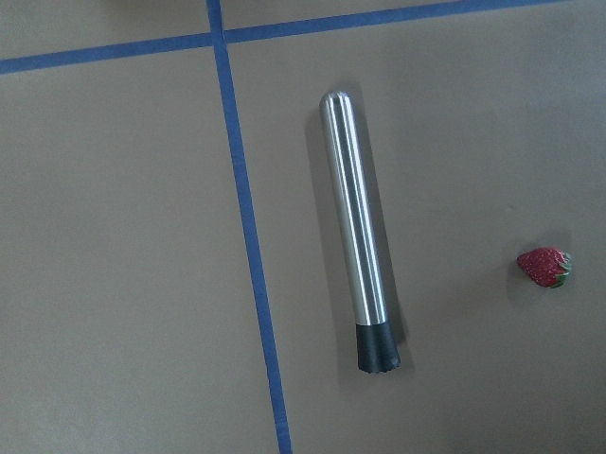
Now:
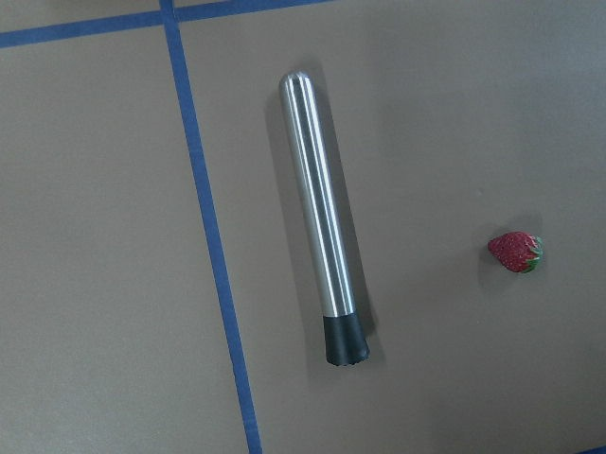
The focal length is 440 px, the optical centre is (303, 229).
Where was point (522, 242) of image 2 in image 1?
[551, 258]
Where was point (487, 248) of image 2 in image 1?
[516, 263]
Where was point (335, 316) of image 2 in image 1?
[368, 324]
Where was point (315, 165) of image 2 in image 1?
[353, 179]
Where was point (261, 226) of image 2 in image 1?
[298, 236]
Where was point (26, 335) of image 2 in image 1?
[74, 333]
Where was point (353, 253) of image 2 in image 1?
[386, 265]
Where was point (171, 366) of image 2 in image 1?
[209, 368]
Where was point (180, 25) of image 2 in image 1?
[228, 46]
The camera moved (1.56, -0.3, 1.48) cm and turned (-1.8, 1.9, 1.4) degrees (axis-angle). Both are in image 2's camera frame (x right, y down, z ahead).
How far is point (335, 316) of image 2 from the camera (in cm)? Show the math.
In image 1: (368, 324)
Lens distortion: small
Without the rotation = (368, 324) rotated by (1.8, -1.9, -1.4) degrees = (355, 308)
Shift in x = 355 - 335 = 20 px
Pixels from centre = 355 - 303 = 52 px
Depth = (focal length × move right - pixels from centre × move ahead) / shift = (440 × 1.56 - 52 × 1.48) / 20 = (686.4 - 76.96) / 20 = 609.44 / 20 = 30.5 cm
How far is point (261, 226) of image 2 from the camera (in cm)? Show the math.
In image 1: (298, 236)
Lens distortion: small
Without the rotation = (298, 236) rotated by (1.8, -1.9, -1.4) degrees = (283, 222)
Shift in x = 283 - 261 = 22 px
Pixels from centre = 283 - 303 = -20 px
Depth = (focal length × move right - pixels from centre × move ahead) / shift = (440 × 1.56 - (-20) × 1.48) / 22 = (686.4 - (-29.6)) / 22 = 716 / 22 = 32.5 cm
